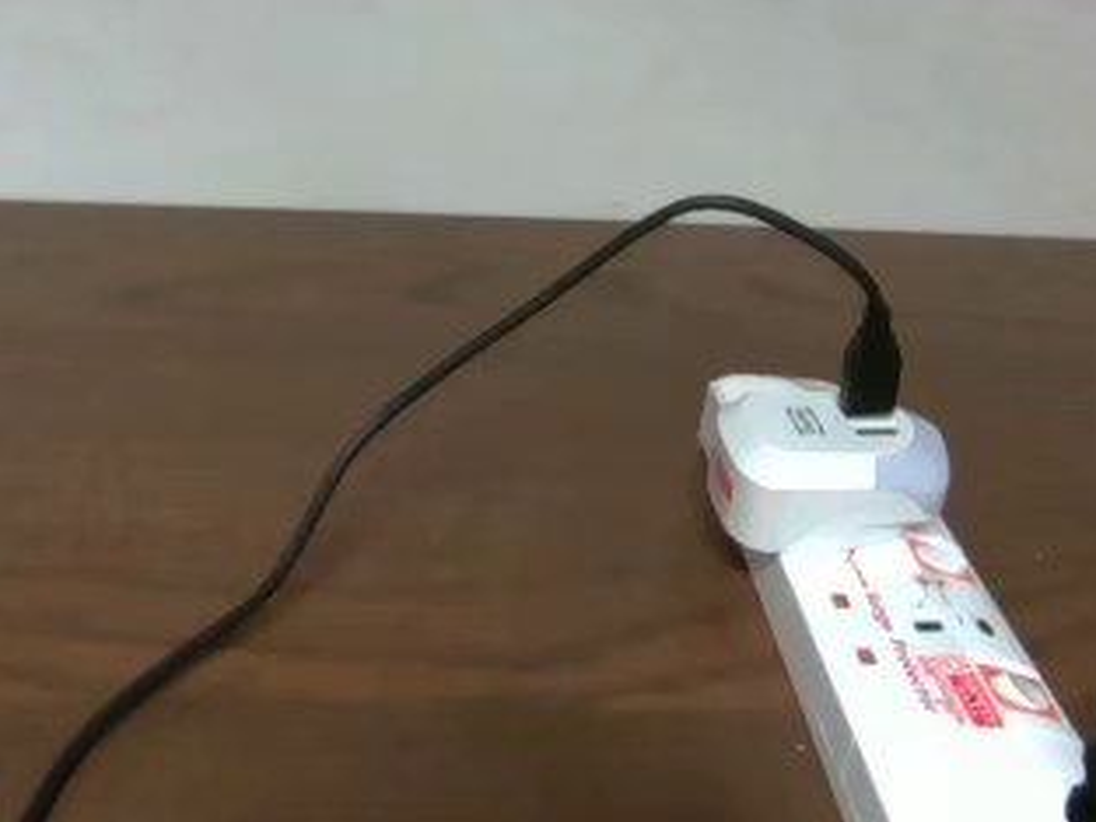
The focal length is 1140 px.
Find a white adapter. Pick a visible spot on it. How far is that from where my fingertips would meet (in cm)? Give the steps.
Where the fingertips would meet: pixel (487, 803), depth ≈ 9.5 cm
White adapter: pixel (940, 725), depth ≈ 29.0 cm
Ahead = object depth − fingertip depth = 29.0 − 9.5 = 19.5 cm
Right of the fingertips ≈ 11.6 cm
Down from the fingertips ≈ 5.2 cm
Distance = √(ahead² + right² + down²) = √(19.5² + 11.6² + 5.2²) = 23.3 cm
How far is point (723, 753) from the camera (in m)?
0.31
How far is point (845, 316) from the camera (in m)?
0.54
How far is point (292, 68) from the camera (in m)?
0.58
